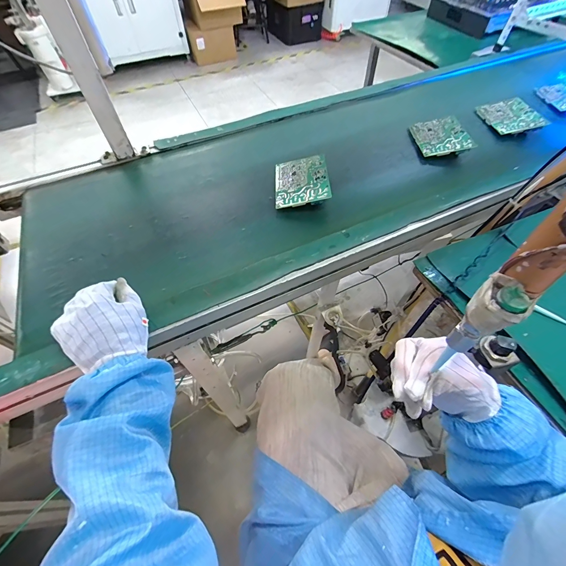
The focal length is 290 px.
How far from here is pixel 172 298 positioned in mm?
421

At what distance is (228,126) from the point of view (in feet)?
2.268

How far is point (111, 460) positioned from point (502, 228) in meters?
0.685

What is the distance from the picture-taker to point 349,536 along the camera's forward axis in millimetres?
289

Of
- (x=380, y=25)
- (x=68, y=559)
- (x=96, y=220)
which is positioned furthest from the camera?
(x=380, y=25)

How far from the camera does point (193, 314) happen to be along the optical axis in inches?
16.13

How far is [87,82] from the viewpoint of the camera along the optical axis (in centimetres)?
51.1

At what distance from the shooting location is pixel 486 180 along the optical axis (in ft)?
1.906

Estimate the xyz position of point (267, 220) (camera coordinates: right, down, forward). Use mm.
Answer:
(-27, -110, 519)

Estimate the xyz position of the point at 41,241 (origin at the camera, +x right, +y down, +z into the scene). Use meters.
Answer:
(-0.448, -0.078, 0.545)

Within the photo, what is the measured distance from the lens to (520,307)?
0.166 metres

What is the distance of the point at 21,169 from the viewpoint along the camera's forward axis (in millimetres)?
1893

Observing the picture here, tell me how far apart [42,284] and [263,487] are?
46.8 centimetres

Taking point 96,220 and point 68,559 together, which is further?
point 96,220

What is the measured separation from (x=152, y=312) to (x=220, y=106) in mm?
2313

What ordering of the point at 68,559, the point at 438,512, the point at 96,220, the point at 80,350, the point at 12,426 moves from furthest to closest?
the point at 96,220 → the point at 12,426 → the point at 80,350 → the point at 438,512 → the point at 68,559

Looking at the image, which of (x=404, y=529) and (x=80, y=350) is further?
(x=80, y=350)

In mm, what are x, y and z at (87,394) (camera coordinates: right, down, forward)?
(-201, 114, 301)

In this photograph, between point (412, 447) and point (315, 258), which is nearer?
point (315, 258)

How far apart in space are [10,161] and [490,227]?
266.2cm

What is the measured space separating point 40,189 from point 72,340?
42.6 cm

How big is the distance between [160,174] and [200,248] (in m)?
0.265

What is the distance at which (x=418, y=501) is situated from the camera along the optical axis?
311 millimetres
